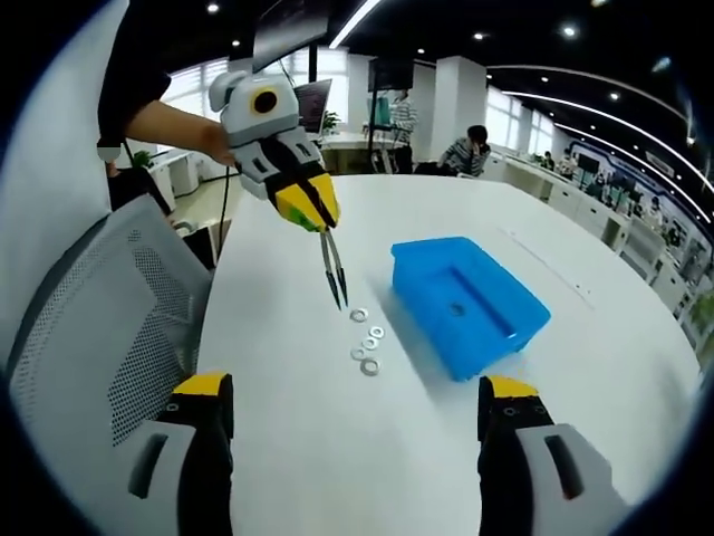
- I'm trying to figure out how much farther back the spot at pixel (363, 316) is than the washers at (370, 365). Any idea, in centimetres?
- 5.0 cm.
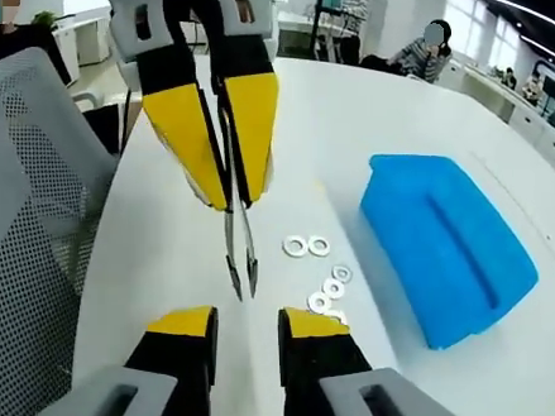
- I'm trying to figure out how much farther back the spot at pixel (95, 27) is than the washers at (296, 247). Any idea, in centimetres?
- 225.2 cm.
